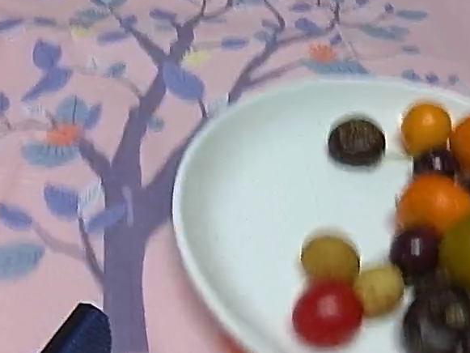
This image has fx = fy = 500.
Q1. With the least rotation, the arm should get the red tomato at x=328, y=312 off the edge of the image. Should the camera yaw right or left?
Options: left | right
A1. left

Q2. Is the red tomato at x=328, y=312 closer to the image's right edge than to its left edge?
Options: yes | no
A2. yes

